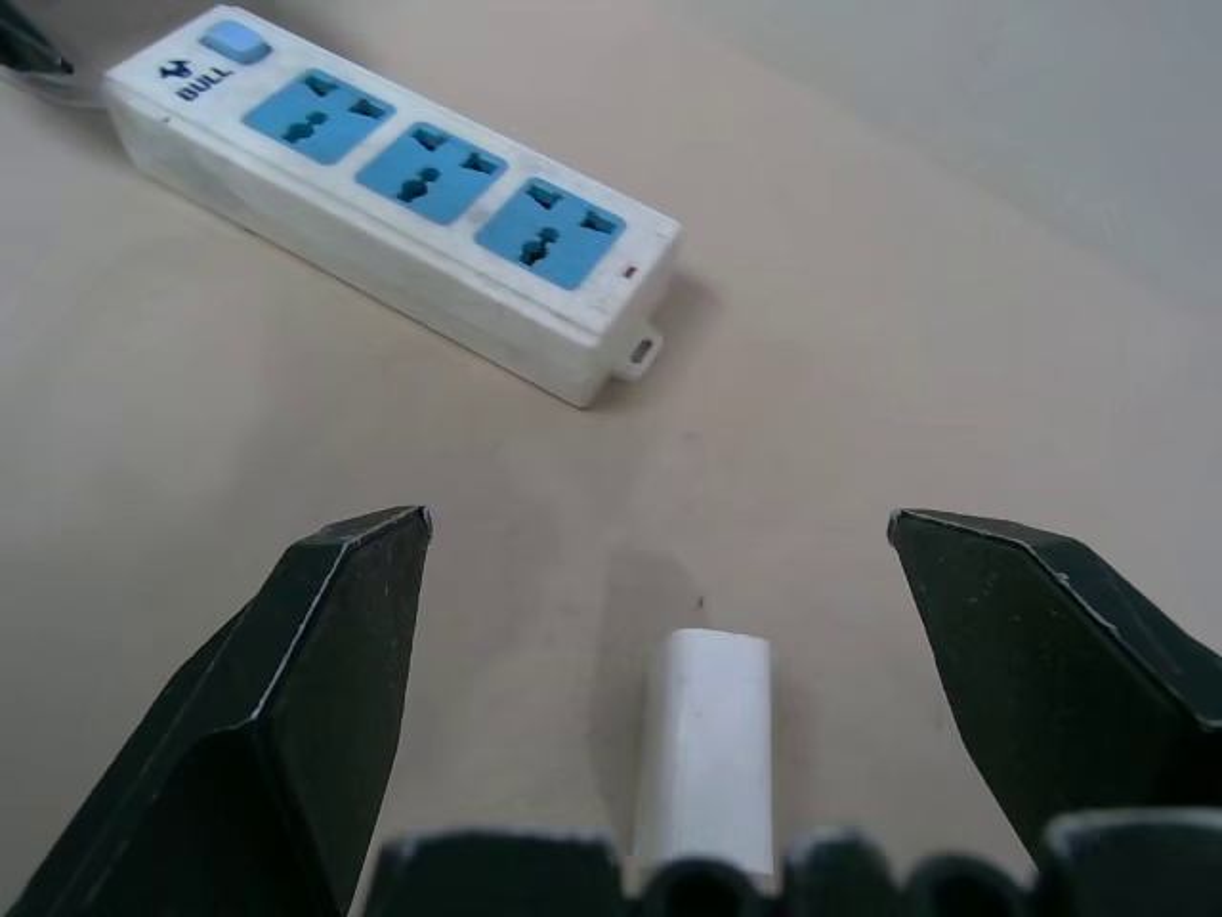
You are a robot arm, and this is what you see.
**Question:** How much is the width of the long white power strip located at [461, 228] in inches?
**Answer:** 2.5 in.

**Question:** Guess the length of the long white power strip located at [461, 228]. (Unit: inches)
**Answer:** 7.1 in.

